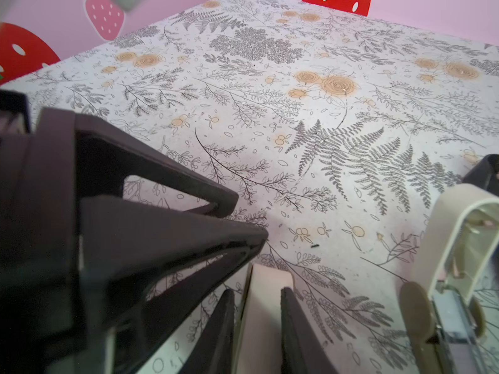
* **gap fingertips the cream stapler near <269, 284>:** 1.1 cm
